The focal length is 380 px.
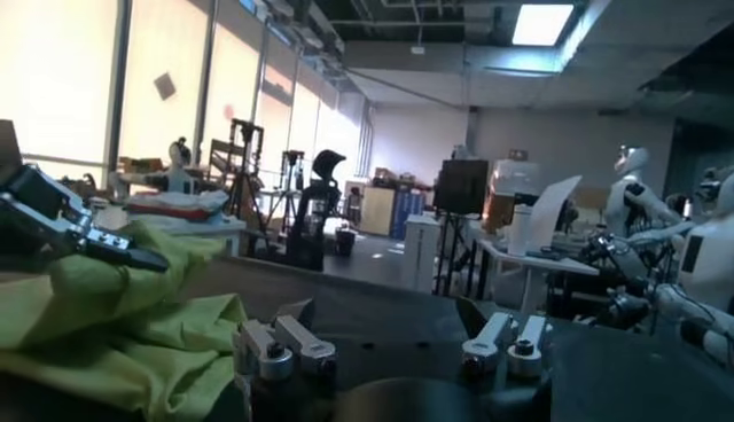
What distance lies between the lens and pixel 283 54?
22.227 ft

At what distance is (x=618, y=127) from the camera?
7.025 metres

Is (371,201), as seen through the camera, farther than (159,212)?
Yes

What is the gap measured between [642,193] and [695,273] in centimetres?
101.0

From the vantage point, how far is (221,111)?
555.5cm

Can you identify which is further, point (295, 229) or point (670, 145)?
point (670, 145)

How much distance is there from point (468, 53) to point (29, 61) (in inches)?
224.00

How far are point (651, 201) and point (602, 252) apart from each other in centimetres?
43.8

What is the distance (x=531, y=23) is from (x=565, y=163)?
3079 millimetres

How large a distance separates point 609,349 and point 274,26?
6.996 meters

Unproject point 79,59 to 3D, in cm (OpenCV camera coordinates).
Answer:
(-273.4, -149.5, 353.5)

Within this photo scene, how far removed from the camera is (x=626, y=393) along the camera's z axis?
16.28 inches

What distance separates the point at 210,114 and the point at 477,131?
16.205ft

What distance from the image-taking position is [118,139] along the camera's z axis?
13.332 feet

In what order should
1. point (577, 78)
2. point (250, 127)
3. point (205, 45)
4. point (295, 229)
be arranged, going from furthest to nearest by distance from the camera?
point (577, 78), point (205, 45), point (250, 127), point (295, 229)

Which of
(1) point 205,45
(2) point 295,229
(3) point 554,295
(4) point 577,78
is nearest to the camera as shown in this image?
(2) point 295,229

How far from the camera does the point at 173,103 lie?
470.6 cm

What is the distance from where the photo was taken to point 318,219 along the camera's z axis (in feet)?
7.656

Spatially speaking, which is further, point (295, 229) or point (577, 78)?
point (577, 78)

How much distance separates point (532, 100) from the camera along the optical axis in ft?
23.494

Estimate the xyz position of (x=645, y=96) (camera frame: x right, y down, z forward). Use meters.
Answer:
(4.594, -1.998, 6.207)

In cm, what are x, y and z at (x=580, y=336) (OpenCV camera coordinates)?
(33.3, 18.7, 58.8)

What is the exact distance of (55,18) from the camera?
10.781ft
